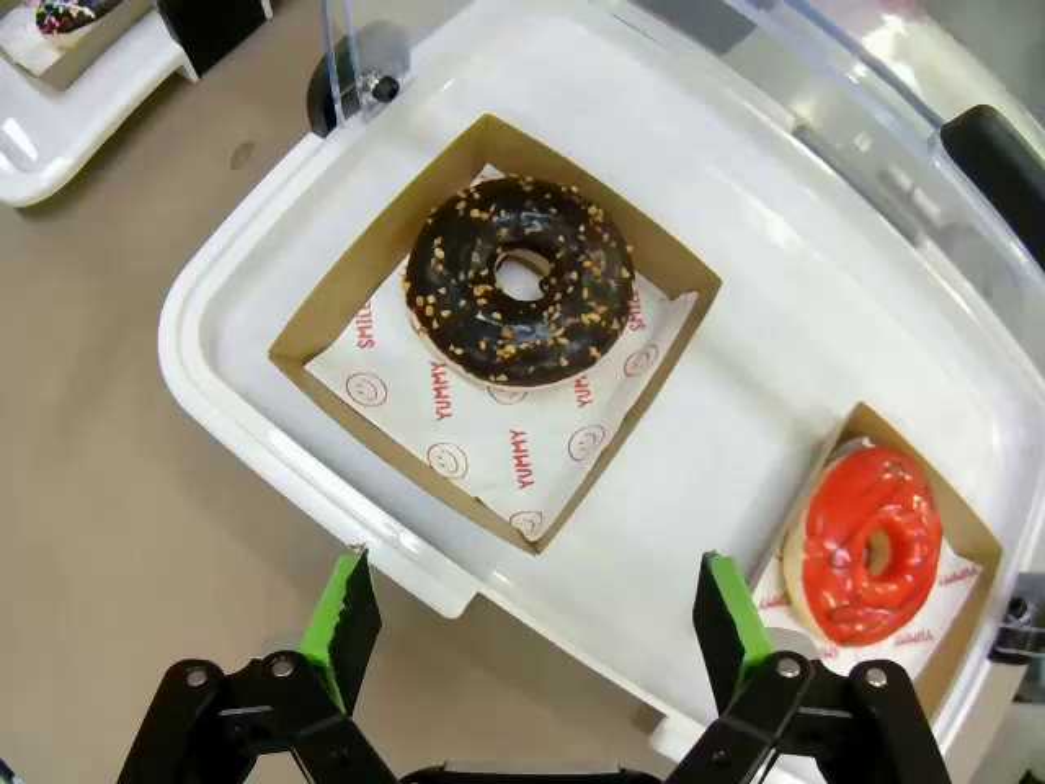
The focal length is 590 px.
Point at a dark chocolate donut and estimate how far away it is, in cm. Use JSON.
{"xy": [506, 342], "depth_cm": 21.9}
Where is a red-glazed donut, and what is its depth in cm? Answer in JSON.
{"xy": [861, 556], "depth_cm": 22.9}
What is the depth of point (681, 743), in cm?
22.0
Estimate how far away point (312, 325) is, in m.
0.226
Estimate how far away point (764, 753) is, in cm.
6.7
